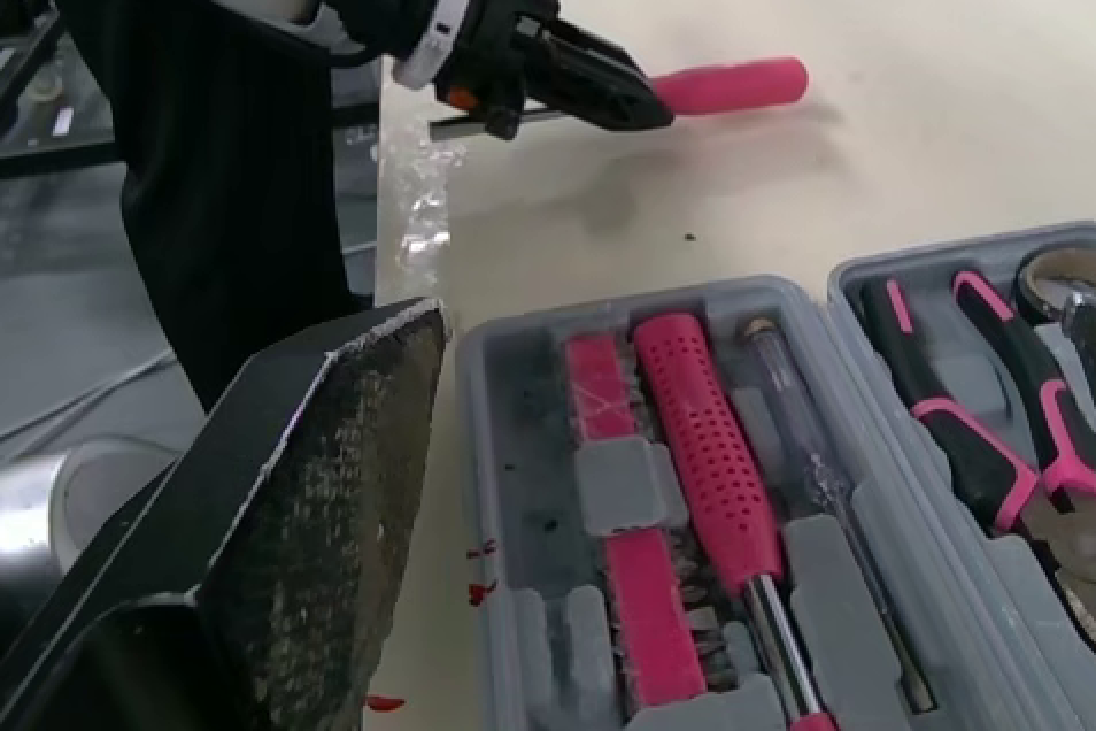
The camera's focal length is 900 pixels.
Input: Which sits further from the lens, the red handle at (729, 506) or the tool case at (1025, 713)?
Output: The red handle
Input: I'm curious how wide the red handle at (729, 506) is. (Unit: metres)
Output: About 0.021 m
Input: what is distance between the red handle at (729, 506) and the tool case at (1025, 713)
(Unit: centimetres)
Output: About 8.6 cm
